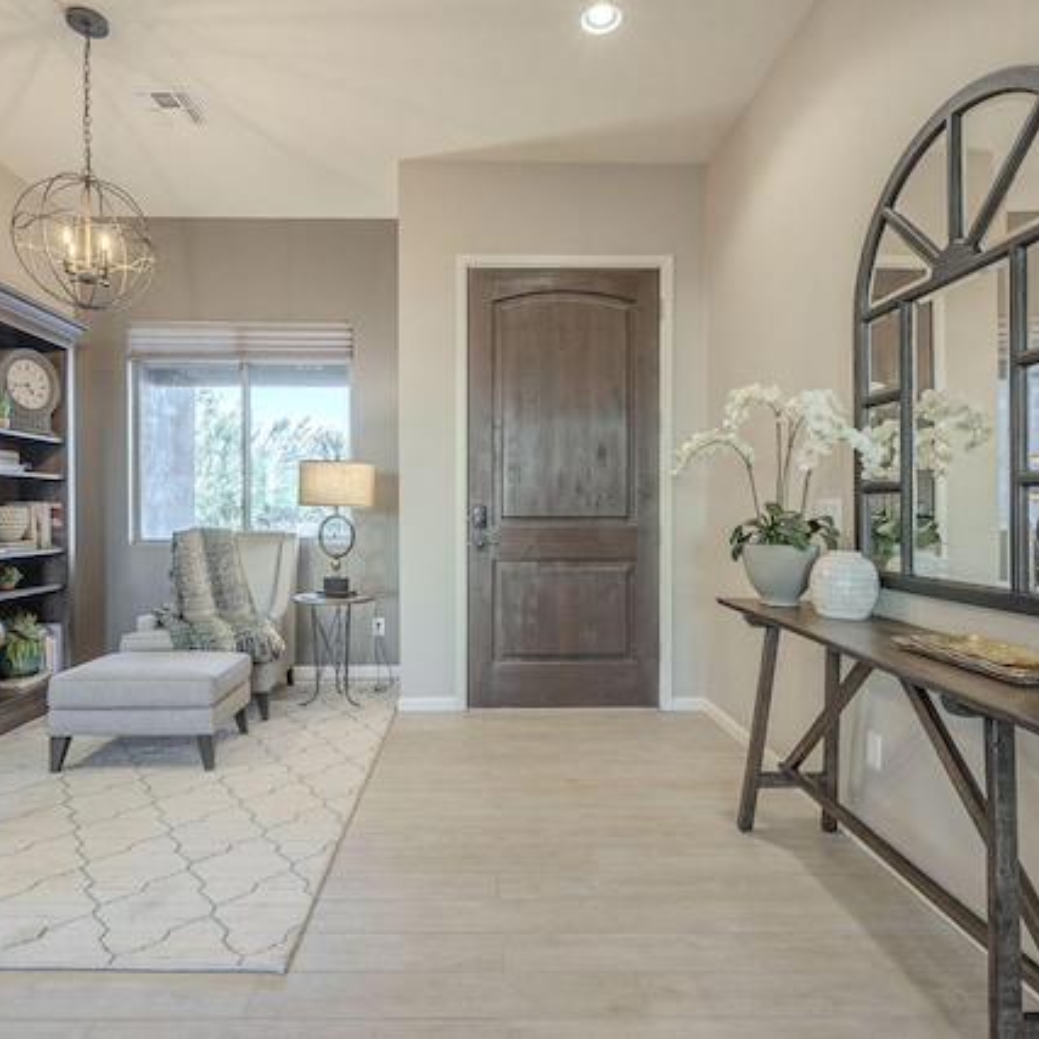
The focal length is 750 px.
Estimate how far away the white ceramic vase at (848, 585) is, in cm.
224.0
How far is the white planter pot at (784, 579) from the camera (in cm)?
250.0
